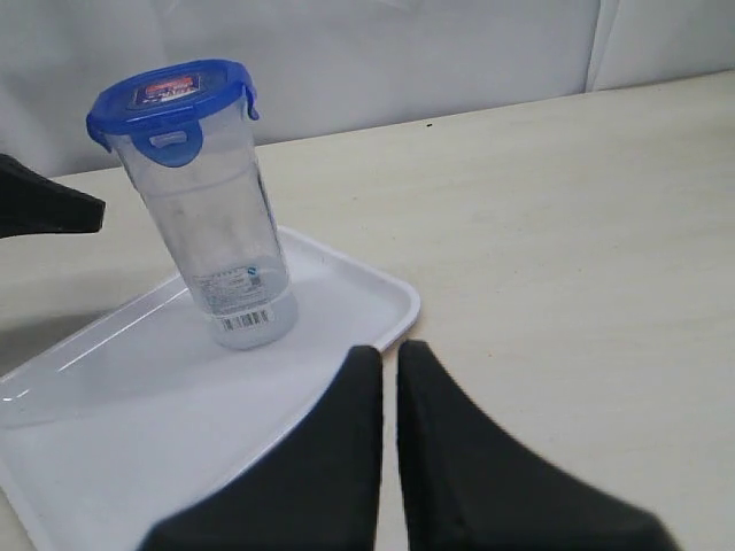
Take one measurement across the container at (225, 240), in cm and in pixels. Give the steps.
True size ≈ 14.8 cm
Opposite edges: (163, 68), (209, 315)
Size in the image = √((209 - 163)² + (315 - 68)²) = 251 px
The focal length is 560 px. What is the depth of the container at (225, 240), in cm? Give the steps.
Depth = focal length × true size / size in the image = 560 × 14.8 / 251 = 33.0 cm
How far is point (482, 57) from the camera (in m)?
0.653
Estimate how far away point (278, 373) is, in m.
0.367
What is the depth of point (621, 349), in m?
0.343
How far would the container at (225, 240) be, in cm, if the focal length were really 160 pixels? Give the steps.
Depth = focal length × true size / size in the image = 160 × 14.8 / 251 = 9.4 cm
